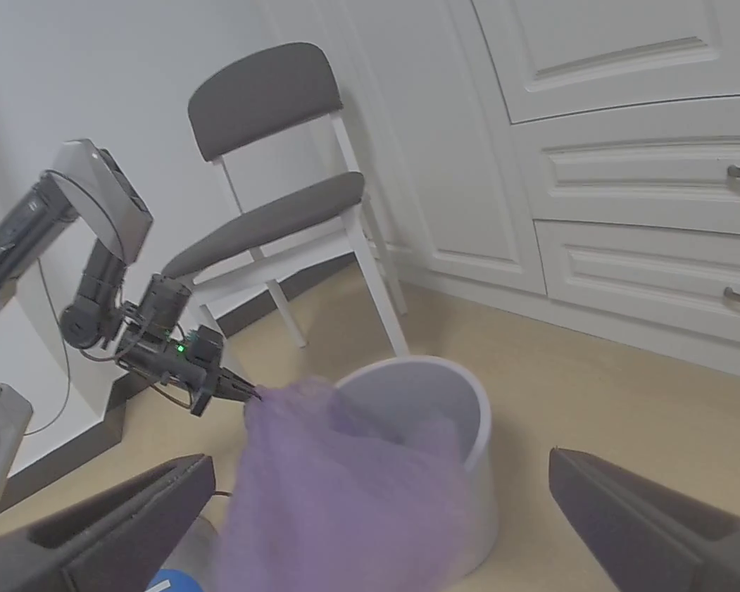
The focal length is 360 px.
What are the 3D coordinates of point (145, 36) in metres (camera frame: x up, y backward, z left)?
(0.848, -0.917, 0.750)

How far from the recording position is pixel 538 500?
0.456m

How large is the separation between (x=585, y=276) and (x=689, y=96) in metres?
0.367

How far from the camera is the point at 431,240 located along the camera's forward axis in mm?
972

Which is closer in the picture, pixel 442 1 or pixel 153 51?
pixel 442 1

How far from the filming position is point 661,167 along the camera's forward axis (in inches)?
15.84

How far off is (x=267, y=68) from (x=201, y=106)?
0.198 meters

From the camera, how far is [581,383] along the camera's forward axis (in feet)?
1.976

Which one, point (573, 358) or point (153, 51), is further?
point (153, 51)

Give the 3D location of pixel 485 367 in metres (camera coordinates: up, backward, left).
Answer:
(-0.151, -0.746, -0.244)

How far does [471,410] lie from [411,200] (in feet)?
2.185

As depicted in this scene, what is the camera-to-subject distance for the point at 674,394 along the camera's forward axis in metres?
0.487

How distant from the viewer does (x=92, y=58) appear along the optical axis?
0.862m

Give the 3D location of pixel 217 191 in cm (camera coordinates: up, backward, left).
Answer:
(35.7, -117.1, 52.5)

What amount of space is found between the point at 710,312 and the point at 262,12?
143.8 centimetres

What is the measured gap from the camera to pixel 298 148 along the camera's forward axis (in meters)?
1.245

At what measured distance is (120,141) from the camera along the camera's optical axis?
0.987 metres

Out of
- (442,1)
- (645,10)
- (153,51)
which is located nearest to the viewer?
(645,10)

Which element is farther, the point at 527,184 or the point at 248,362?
the point at 248,362

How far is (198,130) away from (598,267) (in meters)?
0.957

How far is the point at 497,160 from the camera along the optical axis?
646 mm

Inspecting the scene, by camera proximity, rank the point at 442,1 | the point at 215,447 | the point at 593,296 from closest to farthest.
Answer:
the point at 442,1
the point at 593,296
the point at 215,447

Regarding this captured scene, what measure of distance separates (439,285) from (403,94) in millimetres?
553
